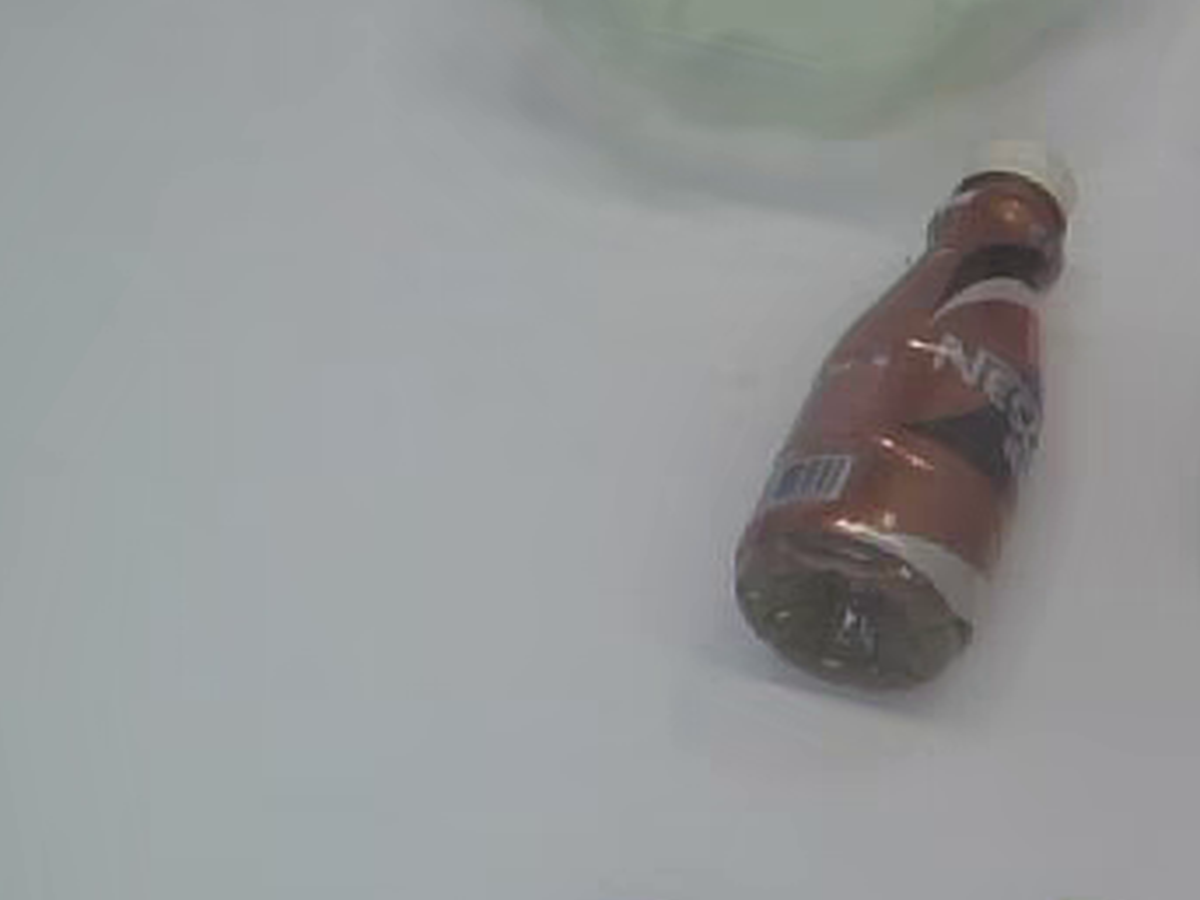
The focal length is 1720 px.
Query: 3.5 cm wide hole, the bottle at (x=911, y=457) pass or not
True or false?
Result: false
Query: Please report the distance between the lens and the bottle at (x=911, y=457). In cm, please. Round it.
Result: 39 cm
